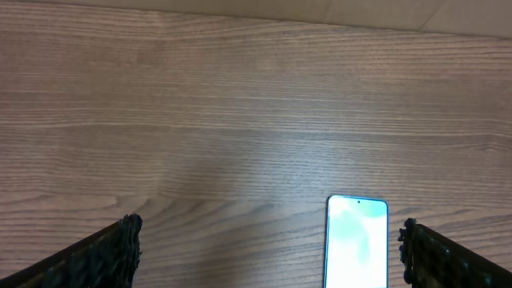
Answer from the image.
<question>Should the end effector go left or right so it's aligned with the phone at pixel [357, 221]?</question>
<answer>right</answer>
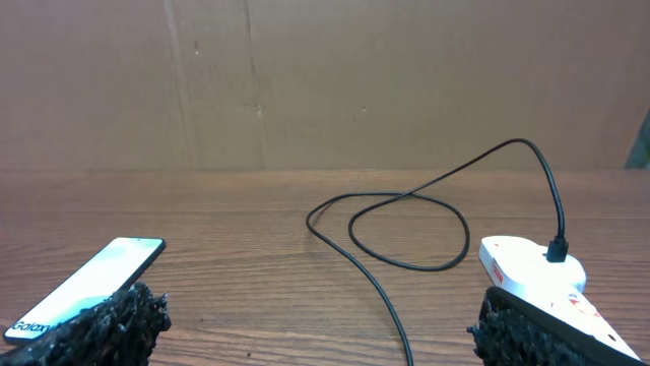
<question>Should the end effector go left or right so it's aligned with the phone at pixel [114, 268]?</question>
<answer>left</answer>
